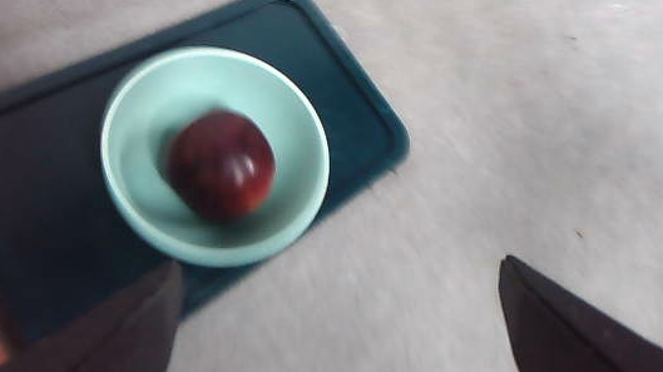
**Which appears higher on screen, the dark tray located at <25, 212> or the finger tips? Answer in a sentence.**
The dark tray located at <25, 212> is higher in the picture.

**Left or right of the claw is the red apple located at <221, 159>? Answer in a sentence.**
With respect to the fingers, the red apple located at <221, 159> is located on the left.

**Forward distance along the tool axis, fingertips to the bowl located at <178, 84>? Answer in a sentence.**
To be level with the bowl located at <178, 84>, the gripper must still advance 21.9 centimetres.

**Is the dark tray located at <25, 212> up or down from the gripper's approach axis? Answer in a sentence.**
In the tool frame, the vertical direction toward the dark tray located at <25, 212> is down.

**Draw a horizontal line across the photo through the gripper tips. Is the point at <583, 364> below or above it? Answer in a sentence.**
In the photo, the point at <583, 364> is below the gripper tips.

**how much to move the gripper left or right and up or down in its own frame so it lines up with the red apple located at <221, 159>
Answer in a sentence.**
In the gripper frame, pointing the fingers straight at the red apple located at <221, 159> calls for a shift of 6.6 centimetres to the left and 4.6 centimetres down.

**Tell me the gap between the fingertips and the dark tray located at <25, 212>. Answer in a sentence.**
The dark tray located at <25, 212> is located 25.5 centimetres from the end effector's fingertips.

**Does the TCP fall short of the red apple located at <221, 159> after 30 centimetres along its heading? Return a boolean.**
false

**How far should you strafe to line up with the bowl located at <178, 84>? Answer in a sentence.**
For the fingers to line up with the bowl located at <178, 84>, the hand should shift 9.8 centimetres to the left.

